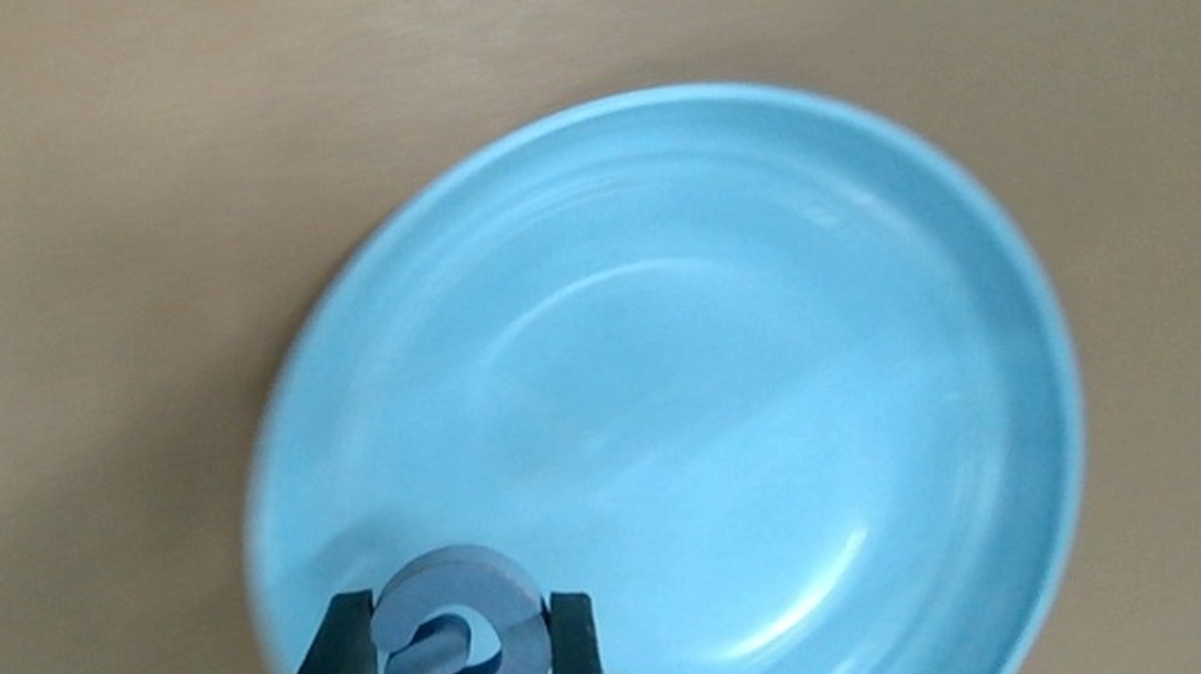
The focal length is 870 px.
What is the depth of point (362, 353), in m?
0.193
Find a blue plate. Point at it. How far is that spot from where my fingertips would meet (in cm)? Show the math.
Where the fingertips would meet: pixel (459, 639), depth ≈ 16.4 cm
Blue plate: pixel (706, 349), depth ≈ 21.1 cm
Forward = object depth − fingertip depth = 21.1 − 16.4 = 4.7 cm
Right of the fingertips ≈ 5.7 cm
Down from the fingertips ≈ -5.4 cm
Distance = √(forward² + right² + down²) = √(4.7² + 5.7² + (-5.4)²) = 9.2 cm
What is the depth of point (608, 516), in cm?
21.4
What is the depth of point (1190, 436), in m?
0.242
